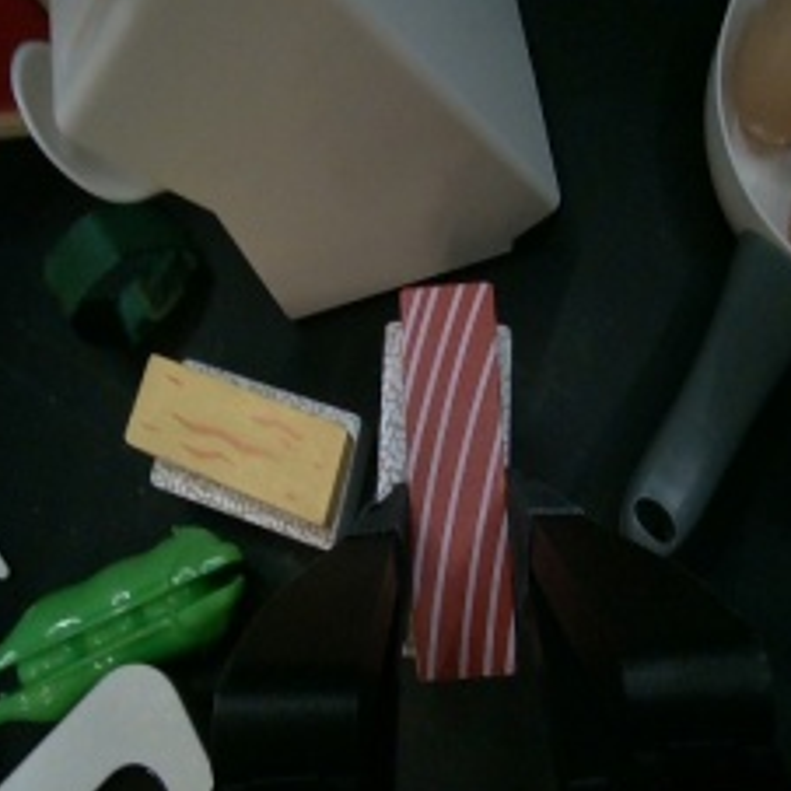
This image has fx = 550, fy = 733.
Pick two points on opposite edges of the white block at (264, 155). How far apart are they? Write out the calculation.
Physical size ≈ 14.2 cm
Opposite edges: (50, 155), (551, 155)
Size in pixels = 551 − 50 = 501 px
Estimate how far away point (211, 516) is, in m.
0.209
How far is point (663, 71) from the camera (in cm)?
21.2
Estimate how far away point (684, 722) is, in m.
0.072
